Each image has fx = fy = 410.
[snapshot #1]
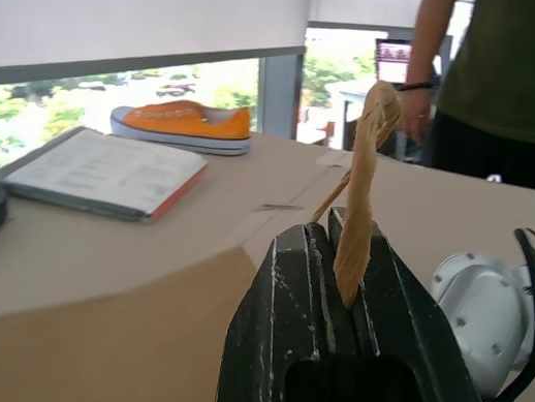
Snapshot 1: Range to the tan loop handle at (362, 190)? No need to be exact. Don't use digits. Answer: Seven centimetres.
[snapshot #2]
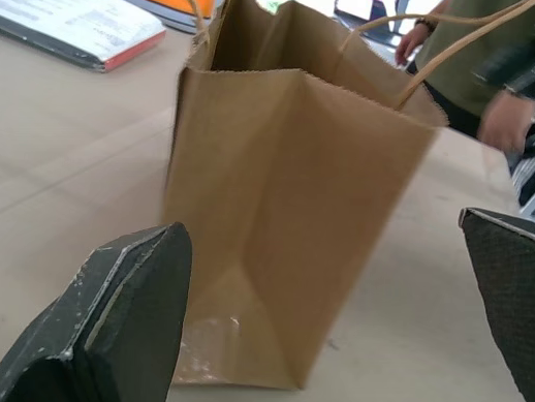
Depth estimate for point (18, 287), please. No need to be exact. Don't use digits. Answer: Twenty-one centimetres.
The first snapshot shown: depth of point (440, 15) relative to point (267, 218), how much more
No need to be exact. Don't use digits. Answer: Thirty-eight centimetres.
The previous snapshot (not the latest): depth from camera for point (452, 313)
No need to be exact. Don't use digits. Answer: Twenty centimetres.
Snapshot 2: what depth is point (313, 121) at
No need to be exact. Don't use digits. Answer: Sixteen centimetres.
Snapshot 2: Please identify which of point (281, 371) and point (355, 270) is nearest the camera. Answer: Point (355, 270).
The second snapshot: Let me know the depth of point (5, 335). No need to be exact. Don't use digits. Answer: Nineteen centimetres.
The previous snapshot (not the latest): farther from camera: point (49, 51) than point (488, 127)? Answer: No.
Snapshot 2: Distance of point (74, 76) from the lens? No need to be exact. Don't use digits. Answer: Forty-two centimetres.
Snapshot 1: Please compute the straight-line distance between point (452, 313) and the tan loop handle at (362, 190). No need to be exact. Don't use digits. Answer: Seventeen centimetres.
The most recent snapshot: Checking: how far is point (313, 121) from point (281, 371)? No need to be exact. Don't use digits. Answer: Thirteen centimetres.
